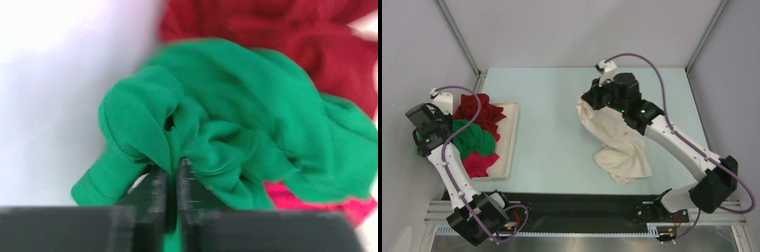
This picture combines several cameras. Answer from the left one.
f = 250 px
Input: Is the closest approach of the TCP's axis to the dark red shirt at x=278, y=15 within 4.9 cm?
Output: Nope
Input: How far does the hand need to go straight ahead to be even with the dark red shirt at x=278, y=15? Reply in plain English.
Output: Along where the gripper points, the separation between its tips and the dark red shirt at x=278, y=15 is 14.4 cm.
